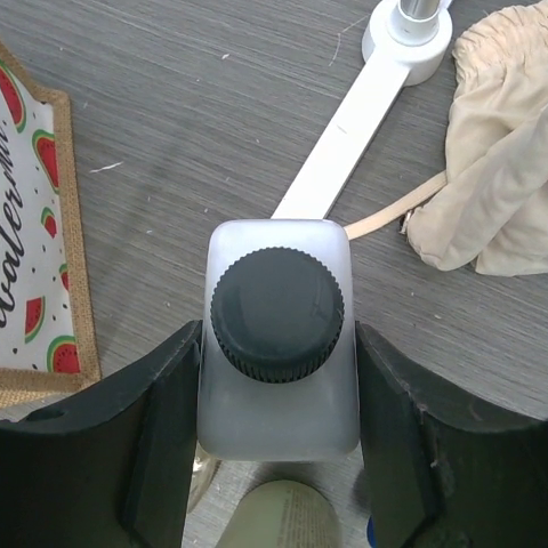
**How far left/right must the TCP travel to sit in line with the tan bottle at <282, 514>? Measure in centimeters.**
0.1 centimetres to the right.

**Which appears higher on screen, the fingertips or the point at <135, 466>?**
The fingertips.

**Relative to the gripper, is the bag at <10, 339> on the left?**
Yep.

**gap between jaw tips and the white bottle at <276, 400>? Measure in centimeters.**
About 2.8 centimetres.

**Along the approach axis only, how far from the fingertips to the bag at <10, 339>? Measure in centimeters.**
About 4.4 centimetres.

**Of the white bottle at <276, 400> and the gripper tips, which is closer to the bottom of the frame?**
The white bottle at <276, 400>.

